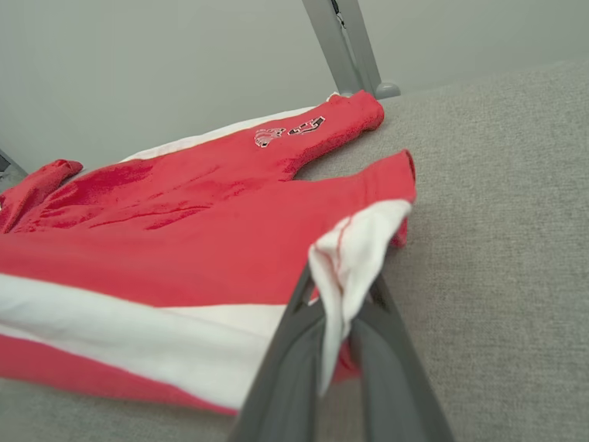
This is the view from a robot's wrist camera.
> Find the depth of the spot at 367,128.
approx. 28.5 cm
> From where this photo was taken, how far away is the spot at 62,41?
approx. 75.3 cm
> The spot at 325,8 is how far from the spot at 351,409?
approx. 56.5 cm
> What is the depth value of the spot at 449,343?
approx. 14.9 cm
> How far does the spot at 351,409 lie from the point of view of this shot?
approx. 14.9 cm
